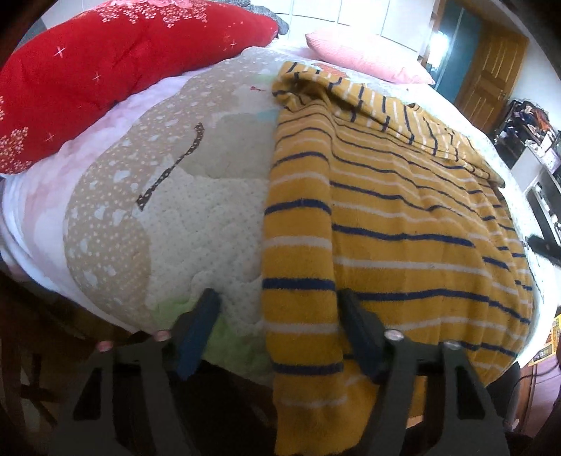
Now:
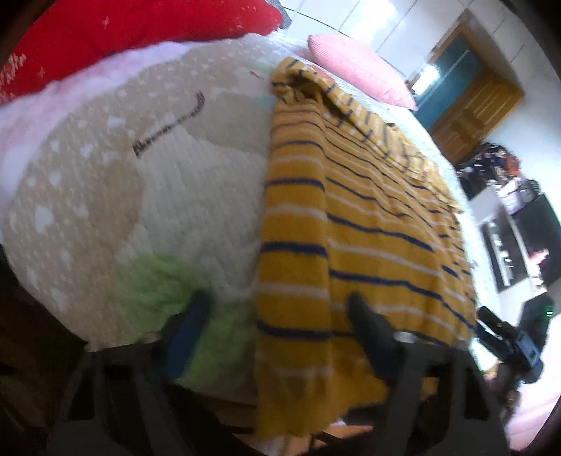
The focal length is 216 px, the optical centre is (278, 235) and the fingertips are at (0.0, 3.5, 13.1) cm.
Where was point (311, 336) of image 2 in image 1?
[318, 371]
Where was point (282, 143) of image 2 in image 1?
[279, 161]
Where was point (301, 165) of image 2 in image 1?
[295, 184]
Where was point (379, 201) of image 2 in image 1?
[406, 197]
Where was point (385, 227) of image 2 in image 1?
[412, 230]
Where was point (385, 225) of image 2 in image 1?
[413, 227]
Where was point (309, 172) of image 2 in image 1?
[305, 191]
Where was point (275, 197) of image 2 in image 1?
[270, 227]
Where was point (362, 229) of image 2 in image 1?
[384, 238]
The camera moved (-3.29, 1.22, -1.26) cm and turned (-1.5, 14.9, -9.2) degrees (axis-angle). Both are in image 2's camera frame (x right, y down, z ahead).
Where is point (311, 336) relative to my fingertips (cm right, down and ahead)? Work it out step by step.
Match in image 1: (318, 371)
Lens distortion: noticeable, but triangulation still works here
With the camera's turn undone = (318, 371) rotated by (1.5, -14.9, 9.2) degrees = (240, 363)
Disparity in x = 240 − 311 = -71 px
Pixels from centre = 240 − 278 = -38 px
Depth = (focal length × move right − pixels from centre × move ahead) ÷ disparity = (216 × (-3.29) − (-38) × (-1.26)) ÷ (-71) = (-710.64 − 47.88) ÷ (-71) = -758.52 ÷ (-71) = 10.7 cm
Right of the camera ≈ 1.8 cm
Down from the camera ≈ 5.5 cm
Offset = (right, down, depth) − fingertips = (1.8, 5.5, 10.7) − (0.0, 3.5, 13.1) = (1.8, 2.0, -2.4) cm
Between the fingers? maybe
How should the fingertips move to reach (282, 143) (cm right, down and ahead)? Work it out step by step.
Match in image 1: (279, 161)
Lens distortion: small
With the camera's turn undone = (279, 161) rotated by (1.5, -14.9, 9.2) degrees = (235, 149)
Disparity in x = 235 − 282 = -47 px
Pixels from centre = 235 − 278 = -43 px
Depth = (focal length × move right − pixels from centre × move ahead) ÷ disparity = (216 × (-3.29) − (-43) × (-1.26)) ÷ (-47) = (-710.64 − 54.18) ÷ (-47) = -764.82 ÷ (-47) = 16.3 cm
Right of the camera ≈ 0.4 cm
Down from the camera ≈ -7.3 cm
Offset = (right, down, depth) − fingertips = (0.4, -7.3, 16.3) − (0.0, 3.5, 13.1) = (0.4, -10.8, 3.2) cm
Between the fingers? no
